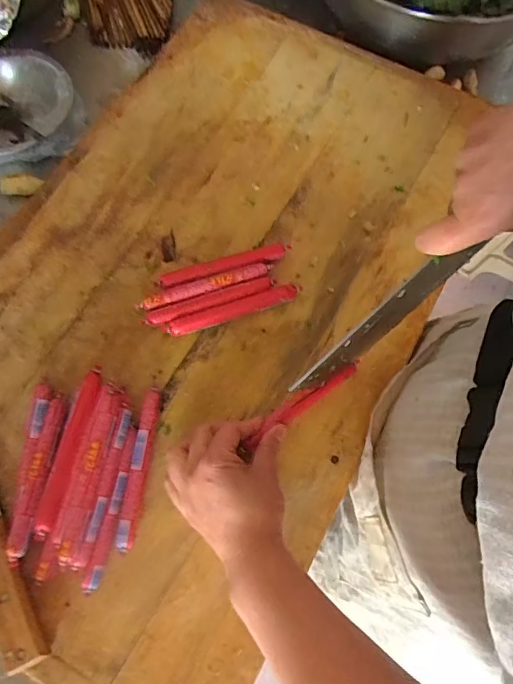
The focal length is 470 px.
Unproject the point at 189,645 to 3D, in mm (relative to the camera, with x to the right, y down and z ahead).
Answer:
(-53, 242, 375)

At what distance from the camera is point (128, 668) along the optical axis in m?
0.368

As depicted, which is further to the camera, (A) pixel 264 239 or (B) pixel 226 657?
(A) pixel 264 239

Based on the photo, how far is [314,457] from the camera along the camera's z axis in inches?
16.91

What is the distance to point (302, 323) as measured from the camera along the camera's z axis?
482mm

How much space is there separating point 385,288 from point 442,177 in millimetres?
172

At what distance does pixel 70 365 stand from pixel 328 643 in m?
0.333

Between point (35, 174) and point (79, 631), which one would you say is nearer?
point (79, 631)

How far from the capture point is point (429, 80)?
23.54 inches

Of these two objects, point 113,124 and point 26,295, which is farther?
point 113,124

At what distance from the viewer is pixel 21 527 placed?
1.263ft

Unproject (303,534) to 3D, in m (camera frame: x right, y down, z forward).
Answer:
(0.041, 0.166, 0.406)

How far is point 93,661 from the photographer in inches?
14.65

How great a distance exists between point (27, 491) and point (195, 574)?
0.159 metres

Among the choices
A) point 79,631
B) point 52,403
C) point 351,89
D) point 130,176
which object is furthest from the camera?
point 351,89

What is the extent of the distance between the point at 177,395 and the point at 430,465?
24.1 cm

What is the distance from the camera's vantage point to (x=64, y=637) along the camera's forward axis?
0.380m

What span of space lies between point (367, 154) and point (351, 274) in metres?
0.173

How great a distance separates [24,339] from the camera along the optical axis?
473mm

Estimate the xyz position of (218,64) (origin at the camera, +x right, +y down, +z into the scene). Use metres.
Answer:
(-0.049, -0.363, 0.615)

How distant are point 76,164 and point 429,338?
1.436 feet

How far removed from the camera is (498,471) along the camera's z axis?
0.633ft

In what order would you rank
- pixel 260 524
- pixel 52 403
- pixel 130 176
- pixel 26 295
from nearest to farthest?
pixel 260 524 → pixel 52 403 → pixel 26 295 → pixel 130 176
